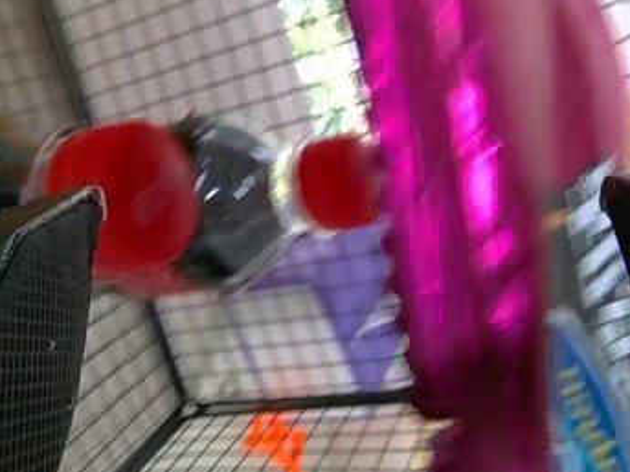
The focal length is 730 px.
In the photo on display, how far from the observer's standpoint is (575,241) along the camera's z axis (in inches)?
3.97

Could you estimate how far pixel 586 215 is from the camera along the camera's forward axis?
106 millimetres

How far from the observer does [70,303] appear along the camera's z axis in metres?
0.090

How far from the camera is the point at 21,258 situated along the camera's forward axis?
0.075 metres

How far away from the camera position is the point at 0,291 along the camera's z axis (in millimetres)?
69

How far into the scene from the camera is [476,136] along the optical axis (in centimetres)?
9.2

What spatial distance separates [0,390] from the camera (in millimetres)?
68

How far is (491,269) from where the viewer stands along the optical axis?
0.094m

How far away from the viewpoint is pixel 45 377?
0.079 metres
